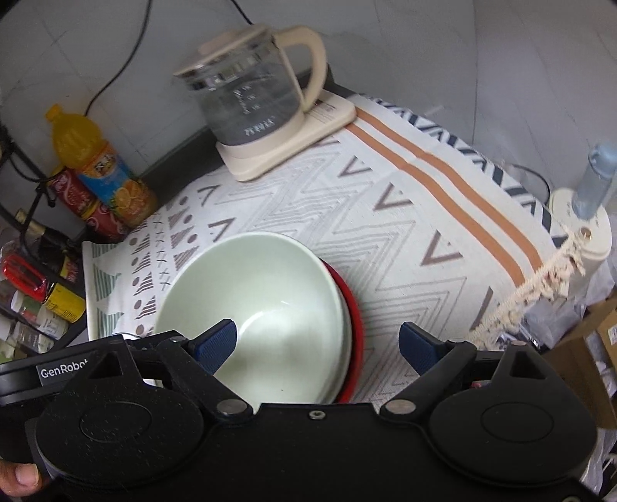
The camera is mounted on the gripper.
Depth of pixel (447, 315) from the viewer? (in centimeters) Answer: 23.6 cm from the camera.
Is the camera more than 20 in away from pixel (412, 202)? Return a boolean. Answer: False
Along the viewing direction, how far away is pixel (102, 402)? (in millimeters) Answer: 47 mm from the camera.
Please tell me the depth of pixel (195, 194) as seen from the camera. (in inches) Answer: It's about 16.8 in away.
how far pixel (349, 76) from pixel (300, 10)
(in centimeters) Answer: I'd say 19.5 cm.
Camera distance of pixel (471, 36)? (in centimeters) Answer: Looks like 57.6 cm.
